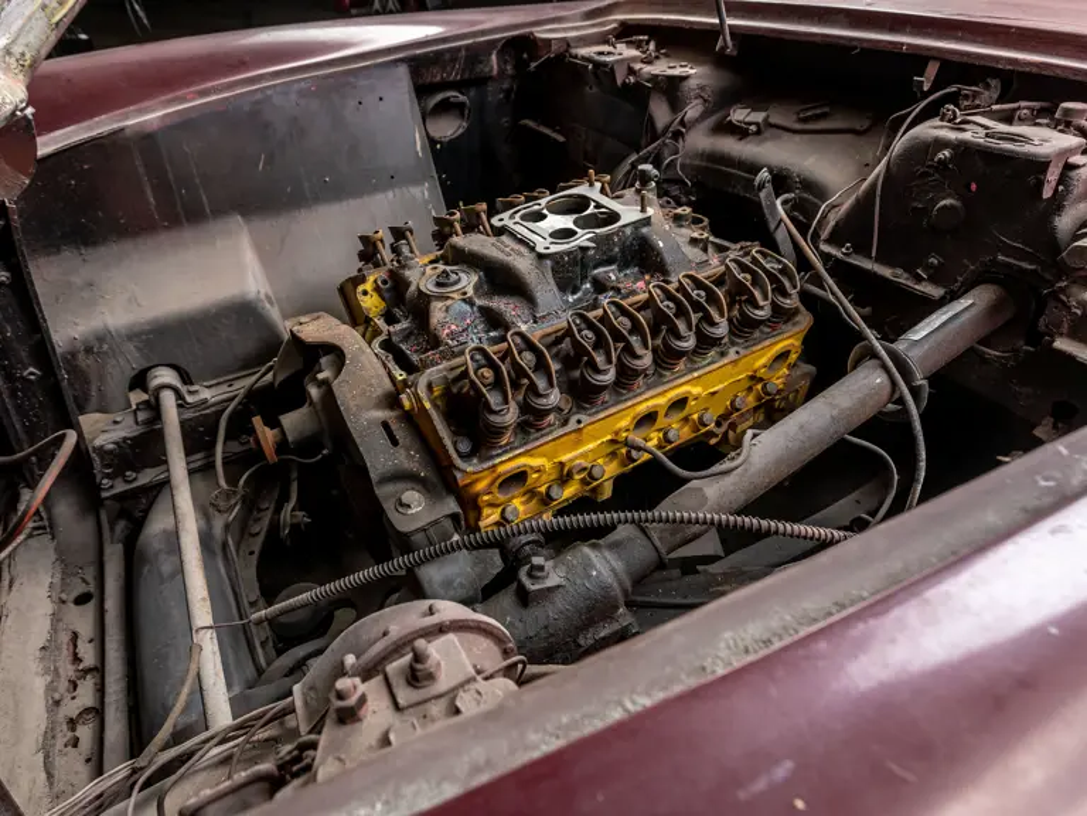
Prompt: For this image, determine the depth of the engine block.
Response: Approximately 99.2 cm

